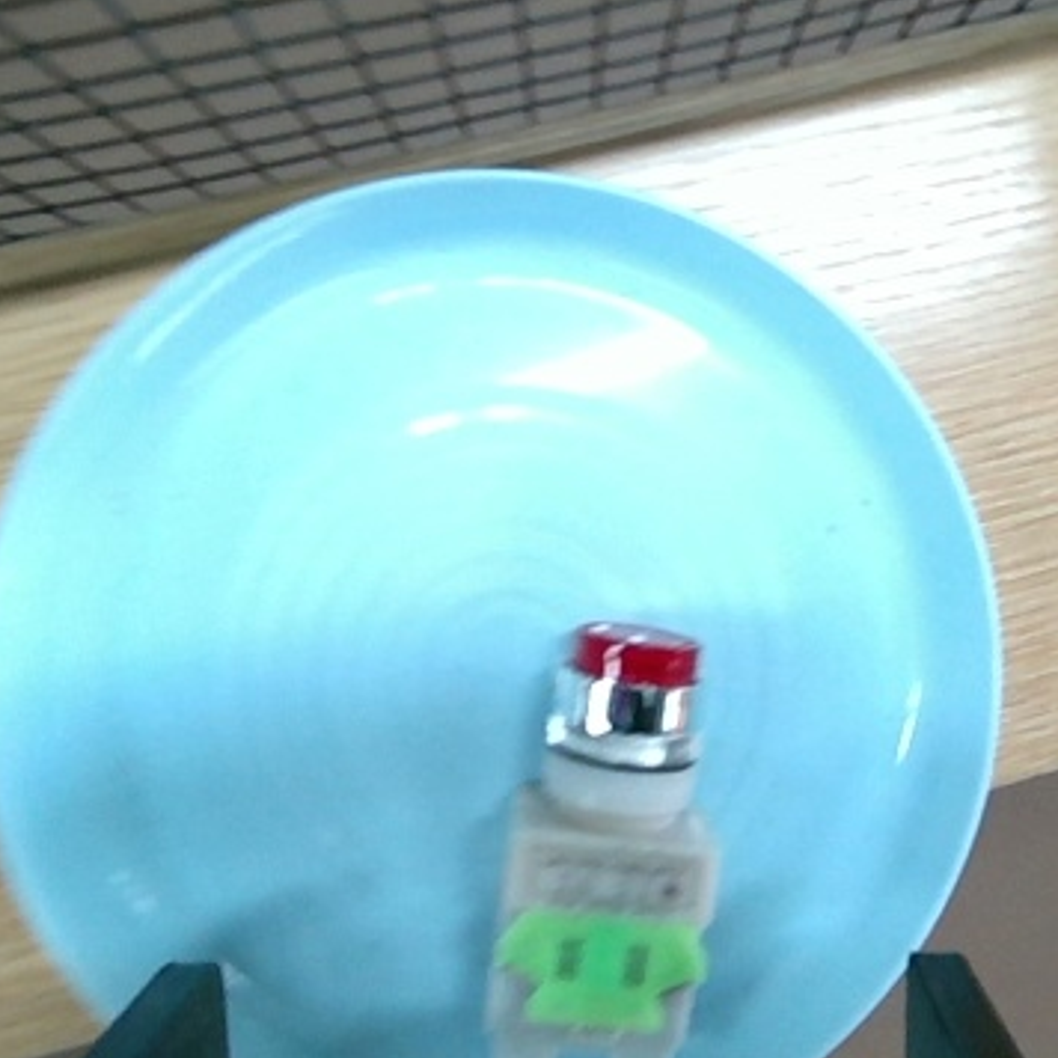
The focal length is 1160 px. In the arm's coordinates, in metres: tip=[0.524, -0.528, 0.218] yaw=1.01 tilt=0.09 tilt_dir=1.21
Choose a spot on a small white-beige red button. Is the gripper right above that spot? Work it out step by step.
Small white-beige red button: at (613, 848)
Spot straight below the gripper: (567, 895)
Gap right in the picture ~ 0.008 m
Gap up in the picture ~ 0.008 m
Picture right, in the arm's axes = (cos(yaw), sin(yaw)) = (cos(1.01), sin(1.01)) = (0.532, 0.847)
Picture up, in the arm's axes = (-sin(yaw), cos(yaw)) = (-0.847, 0.532)
Move = gap right * picture right + gap up * picture up = 0.008 * (0.532, 0.847) + 0.008 * (-0.847, 0.532) = (-0.003, 0.011) m
Goal = tip + move = (0.524, -0.528) + (-0.003, 0.011) = (0.521, -0.517) m
Length of the move = sqrt((-0.003)**2 + 0.011**2) = 0.011 m
Lined up (within 0.02 m)? 0.011 < 0.02, so yes
